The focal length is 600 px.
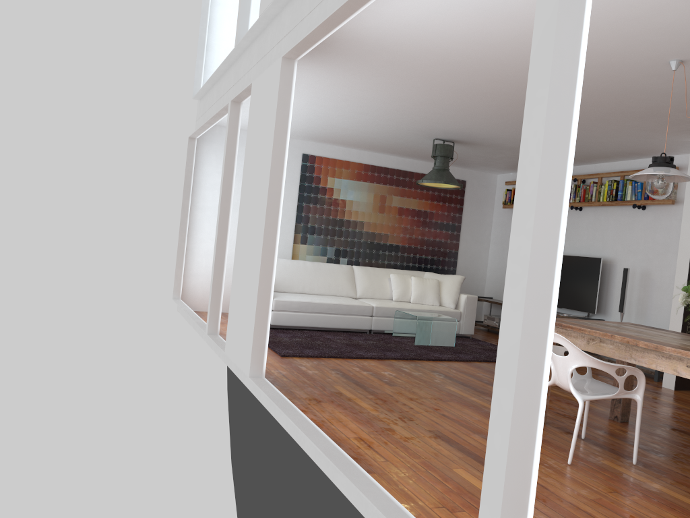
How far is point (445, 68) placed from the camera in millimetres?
4538

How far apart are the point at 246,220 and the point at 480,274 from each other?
6208mm

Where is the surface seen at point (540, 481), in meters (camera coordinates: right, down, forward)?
(0.99, 1.13, 3.04)

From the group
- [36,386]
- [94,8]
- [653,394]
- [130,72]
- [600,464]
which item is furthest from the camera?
[130,72]

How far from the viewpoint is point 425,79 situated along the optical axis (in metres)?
4.88

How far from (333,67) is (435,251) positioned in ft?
16.5

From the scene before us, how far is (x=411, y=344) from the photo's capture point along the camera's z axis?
6.98 meters

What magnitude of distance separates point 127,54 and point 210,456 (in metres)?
5.79

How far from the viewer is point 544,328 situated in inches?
60.9

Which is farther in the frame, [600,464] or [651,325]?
[651,325]

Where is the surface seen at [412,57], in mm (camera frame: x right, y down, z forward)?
(495, -1471, 4370)

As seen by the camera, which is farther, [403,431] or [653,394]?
[653,394]

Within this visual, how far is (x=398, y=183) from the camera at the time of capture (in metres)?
9.09

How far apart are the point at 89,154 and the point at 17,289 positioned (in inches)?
84.3

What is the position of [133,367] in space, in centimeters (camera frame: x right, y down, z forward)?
(-298, 152, 842)

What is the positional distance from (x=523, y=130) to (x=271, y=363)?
398 centimetres

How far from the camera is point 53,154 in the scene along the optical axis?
8.12 meters

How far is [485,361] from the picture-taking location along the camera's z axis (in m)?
6.44

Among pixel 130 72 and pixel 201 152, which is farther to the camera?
pixel 130 72

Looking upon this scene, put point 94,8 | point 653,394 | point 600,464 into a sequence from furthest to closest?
point 94,8, point 653,394, point 600,464

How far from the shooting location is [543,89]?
1522 millimetres

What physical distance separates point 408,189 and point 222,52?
10.9 feet

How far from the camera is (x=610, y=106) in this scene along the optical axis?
16.7 ft
